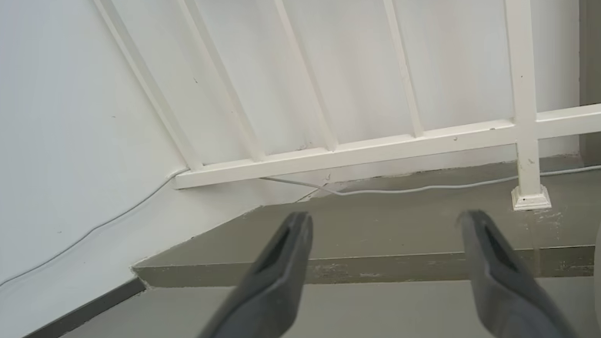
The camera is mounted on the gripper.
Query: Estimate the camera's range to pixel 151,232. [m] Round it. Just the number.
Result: 1.07
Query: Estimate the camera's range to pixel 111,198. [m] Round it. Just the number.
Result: 1.01
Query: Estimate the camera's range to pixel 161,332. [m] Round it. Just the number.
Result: 0.90
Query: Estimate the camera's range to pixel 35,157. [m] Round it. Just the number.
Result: 0.93
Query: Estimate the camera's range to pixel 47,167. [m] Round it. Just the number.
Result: 0.95
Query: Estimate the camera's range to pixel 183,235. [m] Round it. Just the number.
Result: 1.10
